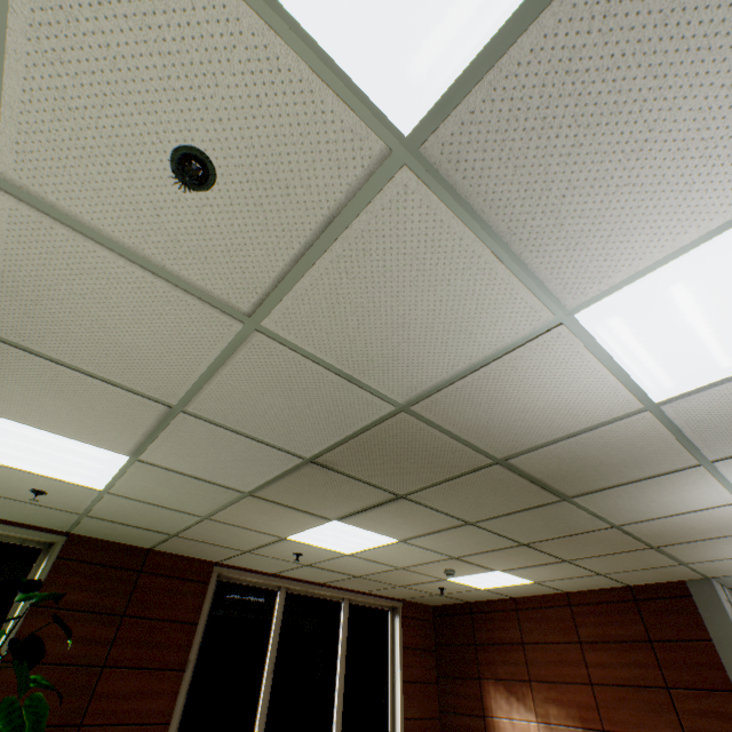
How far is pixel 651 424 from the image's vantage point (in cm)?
223

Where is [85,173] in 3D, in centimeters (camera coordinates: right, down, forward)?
(-94, -64, 122)

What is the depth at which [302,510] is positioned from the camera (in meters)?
3.71

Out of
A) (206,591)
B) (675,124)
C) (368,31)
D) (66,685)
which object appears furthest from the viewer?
(206,591)

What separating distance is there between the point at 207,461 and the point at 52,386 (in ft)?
3.73

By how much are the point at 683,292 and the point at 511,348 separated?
684 millimetres

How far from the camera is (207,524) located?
417 cm

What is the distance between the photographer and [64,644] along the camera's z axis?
166 inches

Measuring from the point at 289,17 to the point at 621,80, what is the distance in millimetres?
882

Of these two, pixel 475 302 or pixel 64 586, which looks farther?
pixel 64 586

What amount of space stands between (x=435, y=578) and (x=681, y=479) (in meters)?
4.19

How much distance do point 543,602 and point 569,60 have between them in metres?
7.87

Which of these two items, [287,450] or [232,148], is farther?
[287,450]

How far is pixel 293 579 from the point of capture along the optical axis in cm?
631

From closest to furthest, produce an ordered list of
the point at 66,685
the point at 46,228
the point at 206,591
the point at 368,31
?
the point at 368,31
the point at 46,228
the point at 66,685
the point at 206,591

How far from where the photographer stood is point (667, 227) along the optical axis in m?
1.28

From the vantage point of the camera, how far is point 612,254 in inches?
53.8

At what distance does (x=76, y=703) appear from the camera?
13.4ft

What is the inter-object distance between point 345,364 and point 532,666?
723 centimetres

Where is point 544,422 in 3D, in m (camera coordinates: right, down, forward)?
(1.11, 0.35, 2.26)

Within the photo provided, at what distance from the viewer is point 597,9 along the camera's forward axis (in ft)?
2.87

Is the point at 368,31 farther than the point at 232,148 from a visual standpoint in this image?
No

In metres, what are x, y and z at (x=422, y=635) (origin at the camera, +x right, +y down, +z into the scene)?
(1.16, 5.53, 7.52)
